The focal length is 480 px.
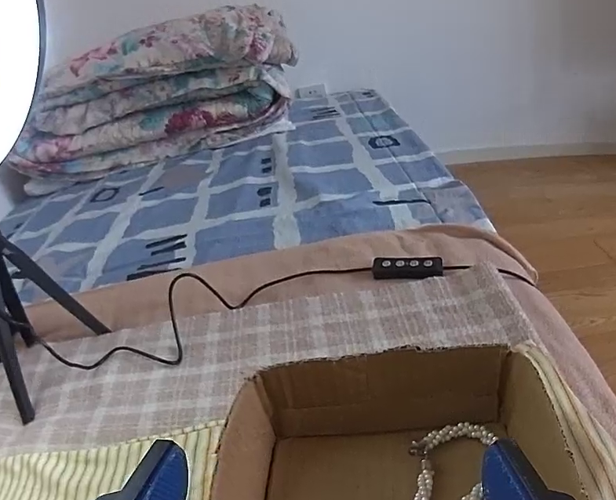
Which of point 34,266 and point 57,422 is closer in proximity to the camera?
point 57,422

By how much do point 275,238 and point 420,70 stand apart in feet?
3.692

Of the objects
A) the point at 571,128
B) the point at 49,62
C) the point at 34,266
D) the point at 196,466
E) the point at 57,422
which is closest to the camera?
the point at 196,466

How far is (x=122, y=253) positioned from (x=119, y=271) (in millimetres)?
61

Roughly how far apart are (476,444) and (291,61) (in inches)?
37.74

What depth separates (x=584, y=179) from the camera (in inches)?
55.17

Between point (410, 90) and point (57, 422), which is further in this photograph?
point (410, 90)

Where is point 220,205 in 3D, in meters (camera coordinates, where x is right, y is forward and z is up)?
(-0.140, 0.774, 0.073)

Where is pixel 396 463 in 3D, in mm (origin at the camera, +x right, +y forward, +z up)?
(54, 270, -129)

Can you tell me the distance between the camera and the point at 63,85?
96.7cm

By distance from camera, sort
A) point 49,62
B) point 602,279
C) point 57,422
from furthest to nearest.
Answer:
point 49,62
point 602,279
point 57,422

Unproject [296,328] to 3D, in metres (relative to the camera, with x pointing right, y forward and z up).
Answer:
(-0.011, 0.420, -0.069)

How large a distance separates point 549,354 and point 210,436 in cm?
27.4

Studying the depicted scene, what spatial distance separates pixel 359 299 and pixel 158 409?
20.5cm

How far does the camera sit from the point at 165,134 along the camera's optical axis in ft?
3.542

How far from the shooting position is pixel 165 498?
0.095m

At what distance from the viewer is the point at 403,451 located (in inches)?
10.87

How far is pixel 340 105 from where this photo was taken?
4.326 ft

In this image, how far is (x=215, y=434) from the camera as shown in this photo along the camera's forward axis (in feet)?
1.067

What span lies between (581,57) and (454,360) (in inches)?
65.02

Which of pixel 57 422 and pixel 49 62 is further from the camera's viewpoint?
pixel 49 62

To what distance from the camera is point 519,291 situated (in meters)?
0.432

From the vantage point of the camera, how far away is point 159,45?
96.6 centimetres
